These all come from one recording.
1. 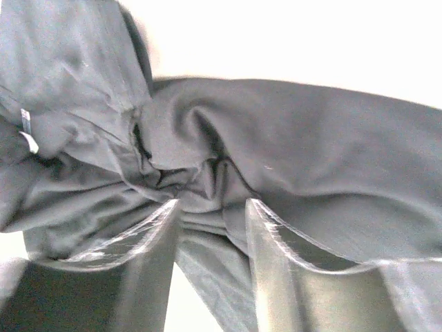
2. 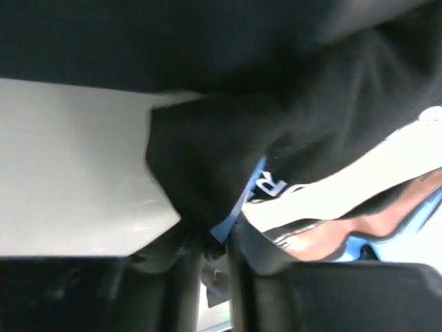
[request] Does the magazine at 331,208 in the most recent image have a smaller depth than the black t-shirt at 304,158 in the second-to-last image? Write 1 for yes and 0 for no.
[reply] 1
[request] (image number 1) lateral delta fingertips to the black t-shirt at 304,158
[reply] Right by 66 millimetres.
